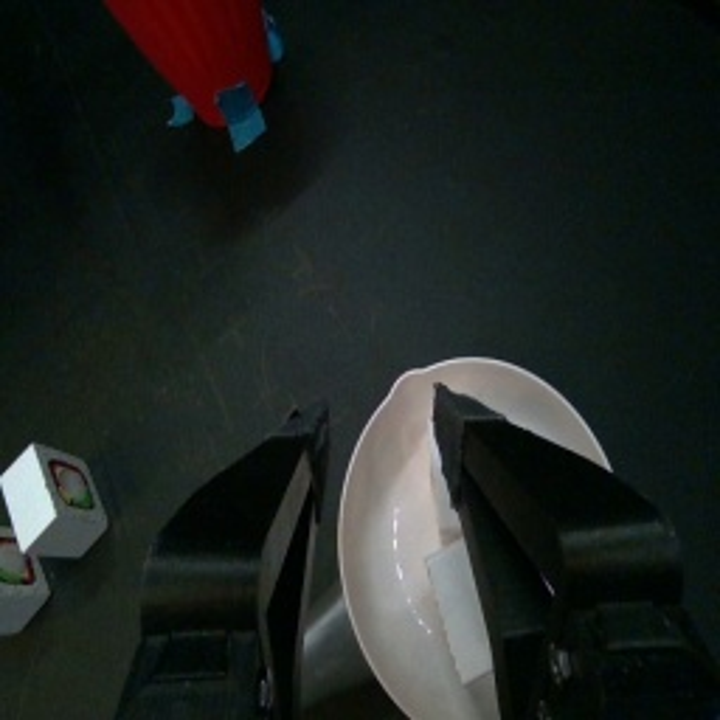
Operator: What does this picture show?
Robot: It shows a two-fingered black gripper above a dark table, with one finger over a pale pan holding something white, two printed white blocks at the left, and a red object with blue tape at the top.
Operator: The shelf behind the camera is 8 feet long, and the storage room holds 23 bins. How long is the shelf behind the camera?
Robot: 8 feet
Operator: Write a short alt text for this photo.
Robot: A black robot gripper reaches over a pale pan on a dark surface, with white picture blocks and a red object nearby.
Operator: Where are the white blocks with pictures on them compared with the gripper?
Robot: They are on the dark surface to the left of the gripper.
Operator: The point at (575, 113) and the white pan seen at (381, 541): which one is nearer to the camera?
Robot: the white pan seen at (381, 541)
